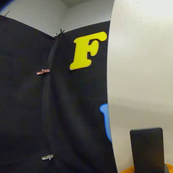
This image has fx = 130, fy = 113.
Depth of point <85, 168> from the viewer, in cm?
roughly 73 centimetres
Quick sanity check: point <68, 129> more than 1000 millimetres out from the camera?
no
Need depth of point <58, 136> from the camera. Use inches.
roughly 34 inches
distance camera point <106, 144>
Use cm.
roughly 71 centimetres
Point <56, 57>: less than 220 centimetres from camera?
yes
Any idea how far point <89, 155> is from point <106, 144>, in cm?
roughly 15 centimetres
